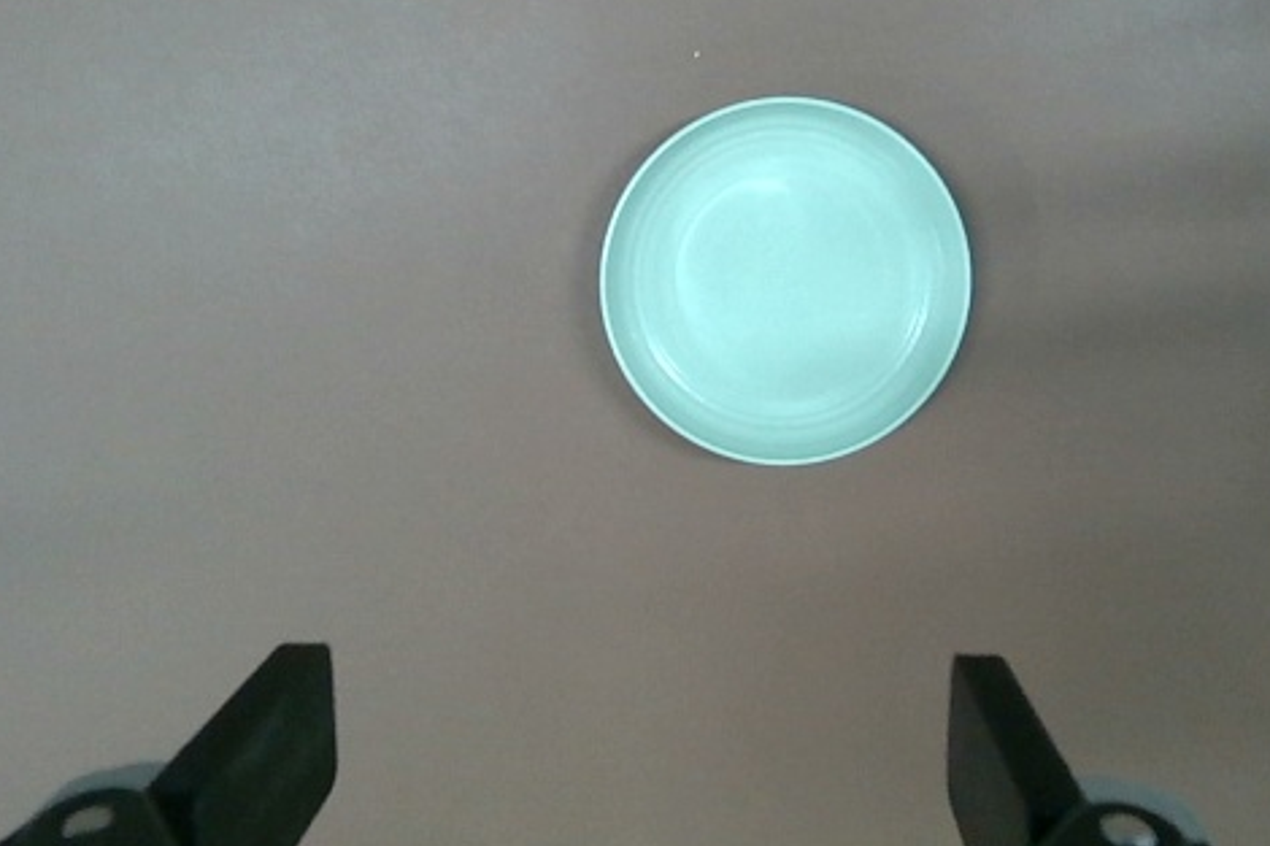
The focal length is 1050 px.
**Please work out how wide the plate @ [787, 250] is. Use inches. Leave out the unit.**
7.4

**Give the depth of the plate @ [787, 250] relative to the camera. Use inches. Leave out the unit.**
21.5

